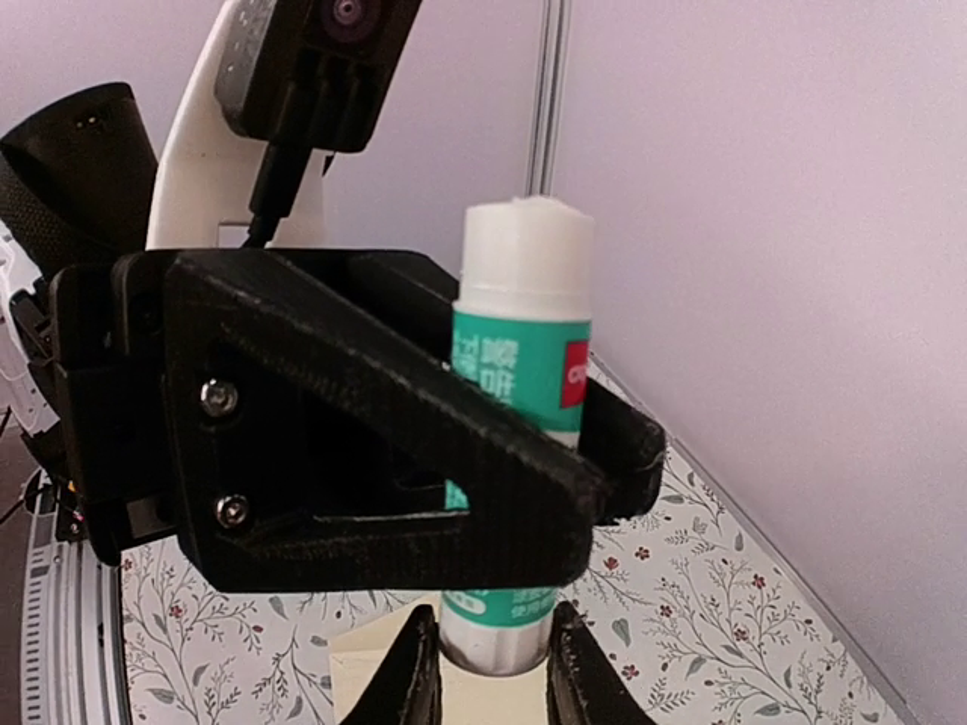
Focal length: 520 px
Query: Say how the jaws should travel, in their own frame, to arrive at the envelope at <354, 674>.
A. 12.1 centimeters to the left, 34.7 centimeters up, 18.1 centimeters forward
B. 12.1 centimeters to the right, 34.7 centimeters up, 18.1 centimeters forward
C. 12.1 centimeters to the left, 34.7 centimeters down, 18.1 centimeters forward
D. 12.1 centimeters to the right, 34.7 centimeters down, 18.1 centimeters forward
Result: C
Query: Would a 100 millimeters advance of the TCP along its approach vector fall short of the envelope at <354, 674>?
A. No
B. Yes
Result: B
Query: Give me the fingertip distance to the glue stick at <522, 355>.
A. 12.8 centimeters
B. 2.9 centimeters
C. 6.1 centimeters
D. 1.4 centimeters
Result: C
